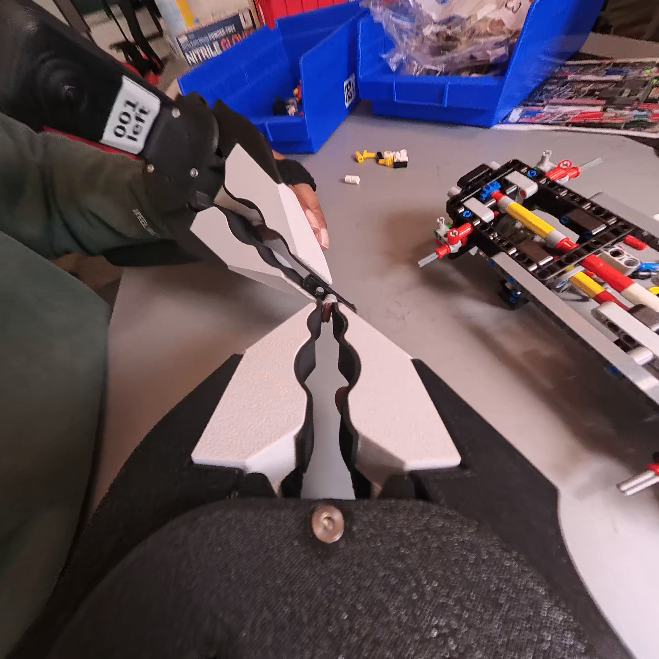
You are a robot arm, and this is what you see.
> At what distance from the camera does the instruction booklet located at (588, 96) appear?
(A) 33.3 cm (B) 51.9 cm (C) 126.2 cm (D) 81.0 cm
A
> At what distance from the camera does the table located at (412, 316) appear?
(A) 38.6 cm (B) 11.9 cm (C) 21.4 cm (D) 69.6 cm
C
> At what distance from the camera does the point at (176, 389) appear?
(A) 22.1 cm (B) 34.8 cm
A
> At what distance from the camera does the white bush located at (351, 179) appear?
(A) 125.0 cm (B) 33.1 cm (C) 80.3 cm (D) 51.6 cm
B
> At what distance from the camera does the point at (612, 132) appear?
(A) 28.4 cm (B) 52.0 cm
A
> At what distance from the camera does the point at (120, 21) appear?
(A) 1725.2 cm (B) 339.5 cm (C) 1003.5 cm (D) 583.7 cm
B
